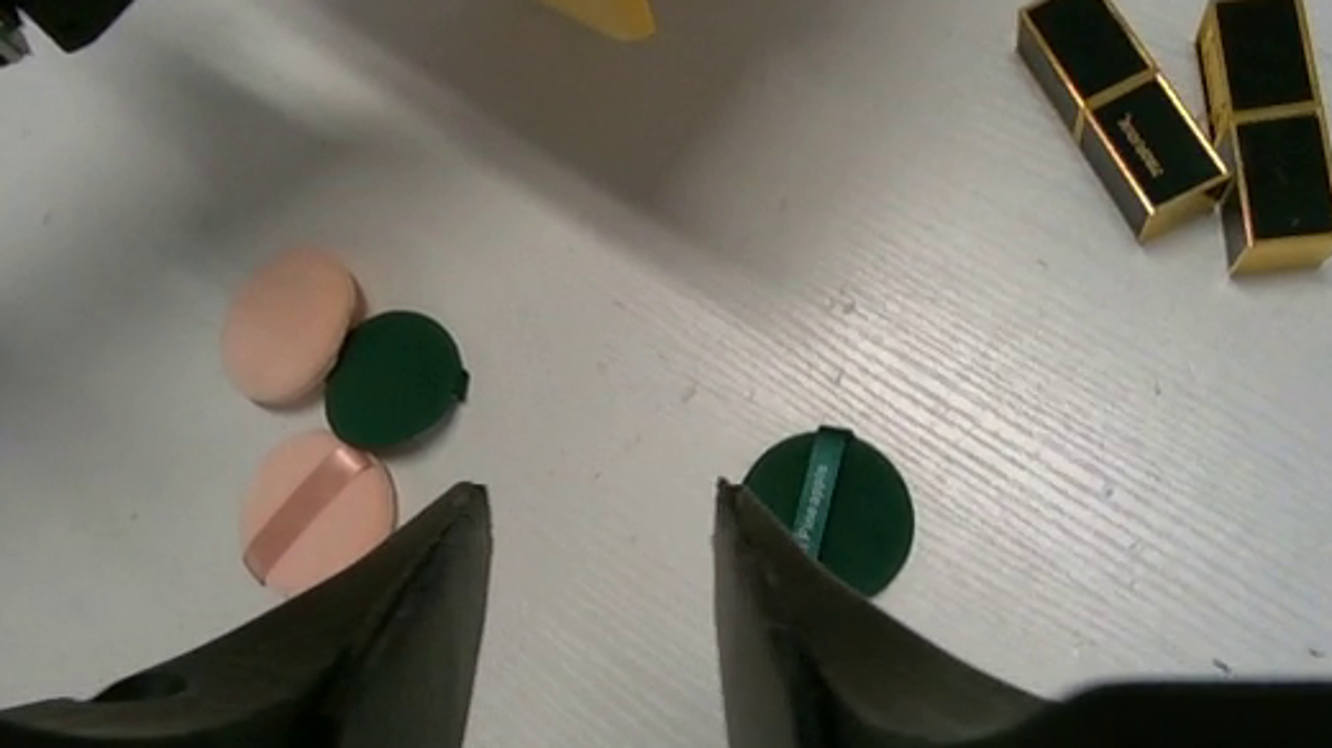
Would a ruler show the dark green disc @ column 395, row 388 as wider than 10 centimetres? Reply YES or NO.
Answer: NO
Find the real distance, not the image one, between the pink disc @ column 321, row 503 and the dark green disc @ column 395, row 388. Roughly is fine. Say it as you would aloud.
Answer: Five centimetres
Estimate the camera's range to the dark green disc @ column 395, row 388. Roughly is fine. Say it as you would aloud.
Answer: Thirty-four centimetres
